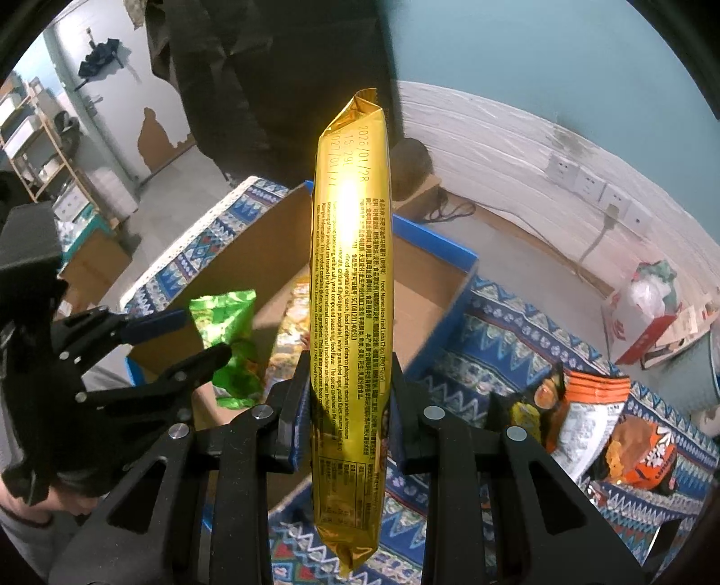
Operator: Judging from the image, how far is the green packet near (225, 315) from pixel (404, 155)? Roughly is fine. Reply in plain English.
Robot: Straight line: 74 centimeters.
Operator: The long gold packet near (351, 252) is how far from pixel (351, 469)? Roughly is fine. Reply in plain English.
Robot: Around 8 centimeters, point to point.
